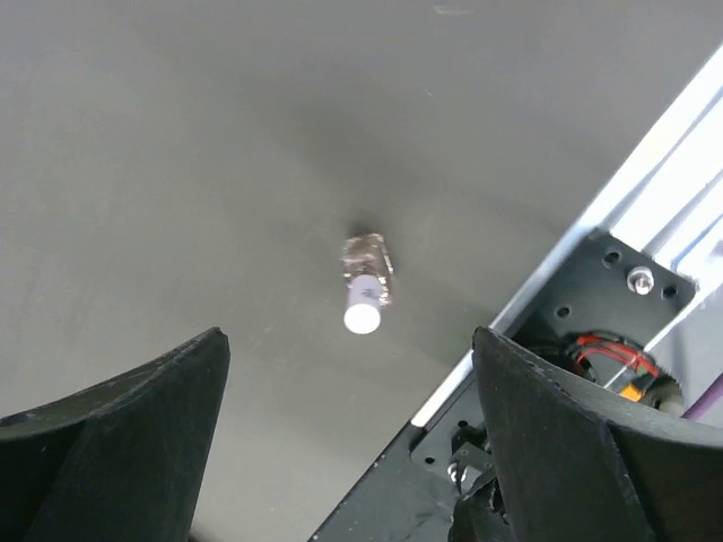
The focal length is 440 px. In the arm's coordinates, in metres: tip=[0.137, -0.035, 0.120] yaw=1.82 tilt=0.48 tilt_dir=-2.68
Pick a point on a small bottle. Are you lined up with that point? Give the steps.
Small bottle: at (367, 265)
Spot straight below the gripper: (373, 239)
Offset right in the image ≈ -0.002 m
Offset up in the image ≈ -0.008 m
Image right, in the arm's axes = (cos(yaw), sin(yaw)) = (cos(1.82), sin(1.82)) = (-0.247, 0.969)
Image up, in the arm's axes = (-sin(yaw), cos(yaw)) = (-0.969, -0.247)
Move = offset right × image right + offset up × image up = -0.002 × (-0.247, 0.969) + (-0.008) × (-0.969, -0.247) = (0.008, 0.000) m
New position = tip + move = (0.137, -0.035) + (0.008, 0.000) = (0.145, -0.035) m
Distance to move = √(0.008² + 0.000²) = 0.008 m
Lined up (within 0.02 m)? 0.008 < 0.02, so yes
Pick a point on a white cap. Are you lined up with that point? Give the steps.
White cap: at (363, 316)
Spot straight below the gripper: (373, 239)
Offset right in the image ≈ -0.001 m
Offset up in the image ≈ -0.018 m
Image right, in the arm's axes = (cos(yaw), sin(yaw)) = (cos(1.82), sin(1.82)) = (-0.247, 0.969)
Image up, in the arm's axes = (-sin(yaw), cos(yaw)) = (-0.969, -0.247)
Move = offset right × image right + offset up × image up = -0.001 × (-0.247, 0.969) + (-0.018) × (-0.969, -0.247) = (0.018, 0.003) m
New position = tip + move = (0.137, -0.035) + (0.018, 0.003) = (0.155, -0.032) m
Distance to move = √(0.018² + 0.003²) = 0.018 m
Lined up (within 0.02 m)? 0.018 < 0.02, so yes
